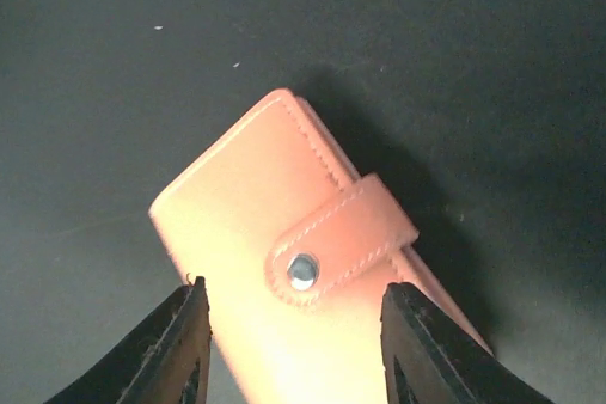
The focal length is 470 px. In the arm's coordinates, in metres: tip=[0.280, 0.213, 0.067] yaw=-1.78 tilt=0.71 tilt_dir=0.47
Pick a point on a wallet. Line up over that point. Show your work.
Wallet: pixel (299, 242)
Spot straight below the gripper: (358, 276)
Gap right in the picture ≈ -0.017 m
Gap up in the picture ≈ 0.009 m
Picture right, in the arm's axes = (cos(yaw), sin(yaw)) = (cos(-1.78), sin(-1.78)) = (-0.208, -0.978)
Picture up, in the arm's axes = (-sin(yaw), cos(yaw)) = (0.978, -0.208)
Move = gap right · picture right + gap up · picture up = -0.017 · (-0.208, -0.978) + 0.009 · (0.978, -0.208) = (0.012, 0.015) m
Target = tip + move = (0.280, 0.213) + (0.012, 0.015) = (0.292, 0.228) m
Length of the move = √(0.012² + 0.015²) = 0.019 m
Lined up already (within 0.02 m)? 0.019 < 0.02, so yes
